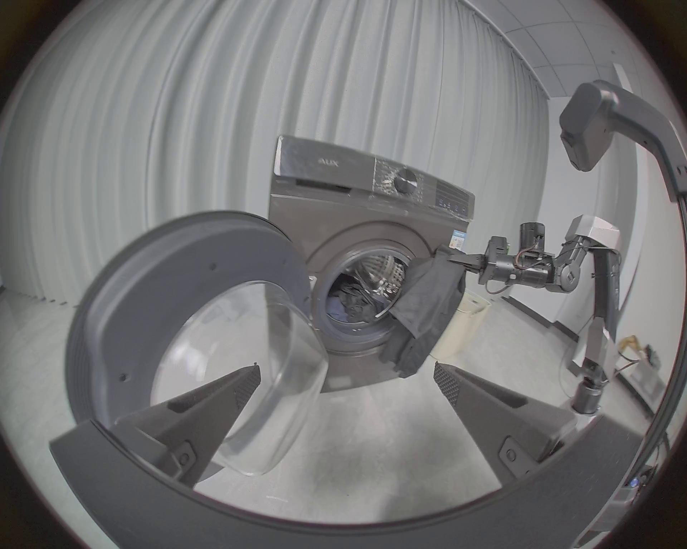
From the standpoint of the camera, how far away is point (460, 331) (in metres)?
0.895

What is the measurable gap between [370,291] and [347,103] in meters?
0.944

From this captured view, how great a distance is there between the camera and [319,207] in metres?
0.381

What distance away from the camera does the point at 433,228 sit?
0.487 meters

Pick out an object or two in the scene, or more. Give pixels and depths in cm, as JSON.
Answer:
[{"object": "door", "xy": [179, 314], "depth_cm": 12.7}]

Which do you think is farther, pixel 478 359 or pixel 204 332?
pixel 478 359

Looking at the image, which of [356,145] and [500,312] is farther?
[500,312]

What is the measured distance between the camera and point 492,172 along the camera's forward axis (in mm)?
1060

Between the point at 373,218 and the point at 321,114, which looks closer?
the point at 373,218

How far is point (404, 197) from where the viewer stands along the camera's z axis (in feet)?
1.361

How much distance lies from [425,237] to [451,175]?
0.853 metres

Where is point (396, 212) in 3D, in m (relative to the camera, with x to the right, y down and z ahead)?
(0.130, -0.150, 0.434)

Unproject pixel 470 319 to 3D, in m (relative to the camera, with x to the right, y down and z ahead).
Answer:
(0.692, 0.247, 0.877)

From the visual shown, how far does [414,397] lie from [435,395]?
11.9 centimetres

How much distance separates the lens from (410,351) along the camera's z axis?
0.455m

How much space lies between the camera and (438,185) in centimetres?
43.8

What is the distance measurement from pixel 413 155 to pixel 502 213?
41.97 inches

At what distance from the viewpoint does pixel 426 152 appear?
2.949 feet
